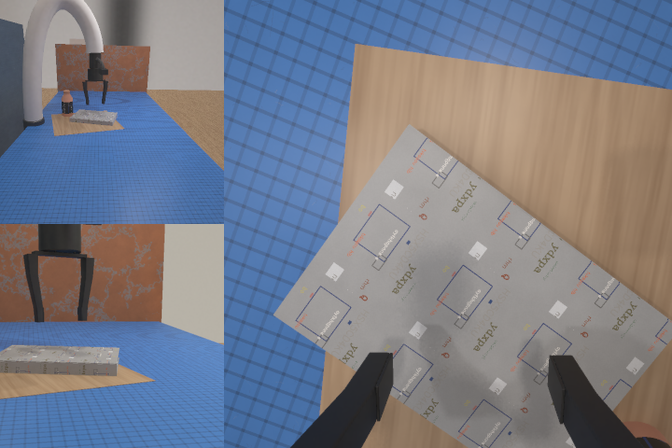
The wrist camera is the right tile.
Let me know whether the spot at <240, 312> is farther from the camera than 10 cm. Yep.
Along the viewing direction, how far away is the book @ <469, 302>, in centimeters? ~20.4 cm.
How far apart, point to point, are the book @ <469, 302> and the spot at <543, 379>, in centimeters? ~6.5 cm.
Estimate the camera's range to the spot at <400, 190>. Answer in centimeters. ~20.0 cm.
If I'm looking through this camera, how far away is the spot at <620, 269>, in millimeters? ~216 mm.
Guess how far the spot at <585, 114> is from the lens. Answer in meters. ~0.208 m.
